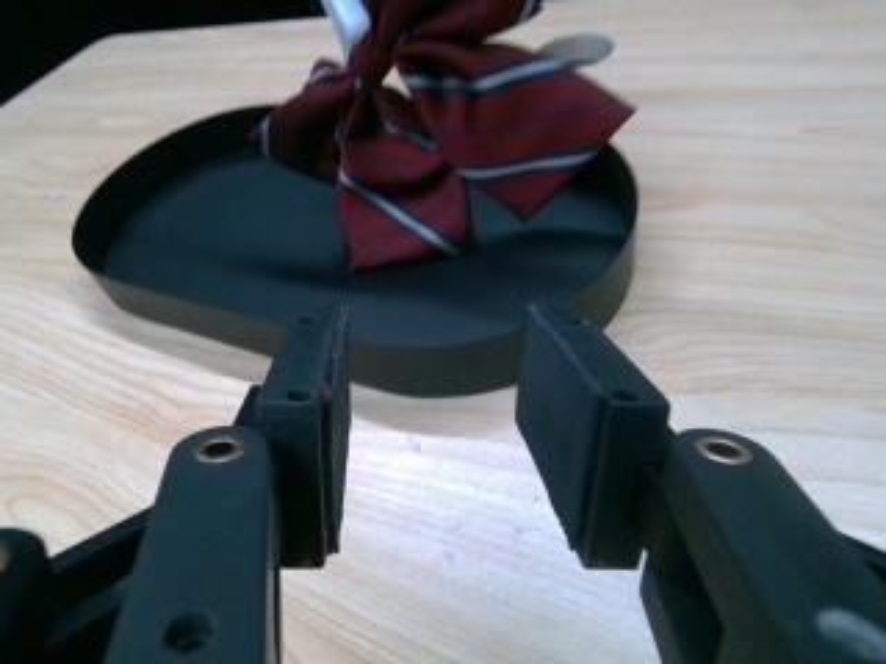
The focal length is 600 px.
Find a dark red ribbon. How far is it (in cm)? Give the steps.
Position in the image: (499, 123)
Opposite edges: (360, 39), (504, 204)
Apparent size = √((504 − 360)² + (204 − 39)²) = 219 px
True size ≈ 8.9 cm
Depth = focal length × true size ÷ apparent size = 600 × 8.9 ÷ 219 = 24.4 cm
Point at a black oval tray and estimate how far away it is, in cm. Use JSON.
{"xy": [206, 231], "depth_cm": 34.1}
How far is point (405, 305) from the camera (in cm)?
26.1
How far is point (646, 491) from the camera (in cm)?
7.3
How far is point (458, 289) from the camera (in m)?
0.259
